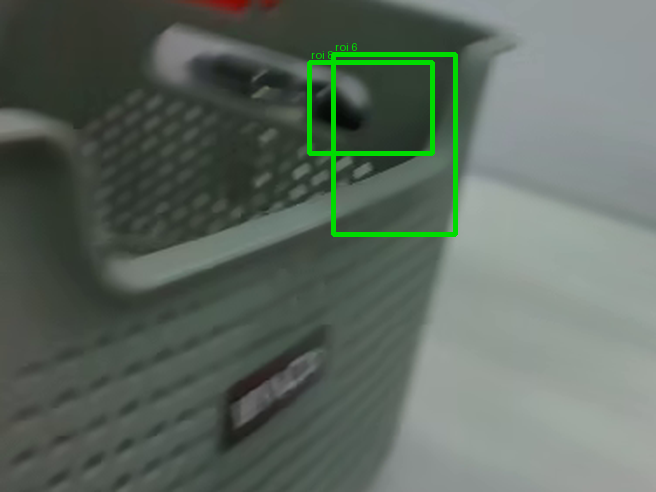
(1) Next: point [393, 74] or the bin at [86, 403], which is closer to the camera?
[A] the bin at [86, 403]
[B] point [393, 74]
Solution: [A]
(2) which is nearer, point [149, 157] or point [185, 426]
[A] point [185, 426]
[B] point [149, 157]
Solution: [A]
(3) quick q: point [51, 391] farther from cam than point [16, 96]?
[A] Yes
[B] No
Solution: [B]
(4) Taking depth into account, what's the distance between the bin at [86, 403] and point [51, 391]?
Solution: 1.2 centimetres.
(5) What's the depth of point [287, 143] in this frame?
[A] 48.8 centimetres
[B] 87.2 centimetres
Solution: [A]
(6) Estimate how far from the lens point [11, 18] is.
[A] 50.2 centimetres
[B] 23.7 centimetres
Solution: [A]
